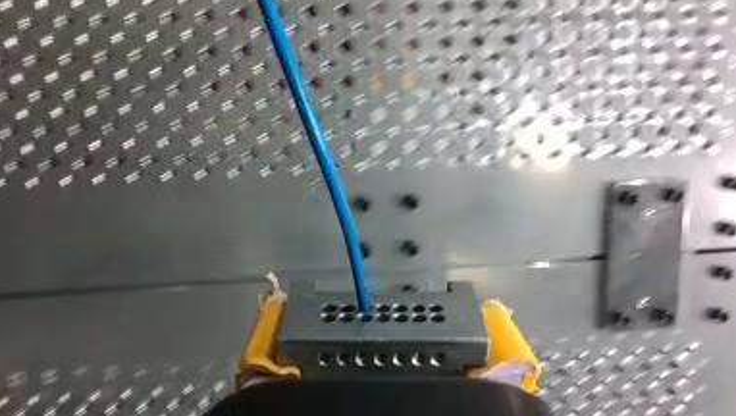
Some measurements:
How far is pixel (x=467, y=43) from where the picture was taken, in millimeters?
Approximately 355 millimeters.
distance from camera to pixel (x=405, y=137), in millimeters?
Around 362 millimeters.
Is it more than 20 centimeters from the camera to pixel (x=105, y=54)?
yes
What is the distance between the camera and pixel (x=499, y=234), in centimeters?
About 37.6 centimeters from the camera.
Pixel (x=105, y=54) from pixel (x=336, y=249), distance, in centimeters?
That's roughly 17.9 centimeters.
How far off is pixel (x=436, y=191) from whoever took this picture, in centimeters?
36.9 centimeters, roughly.
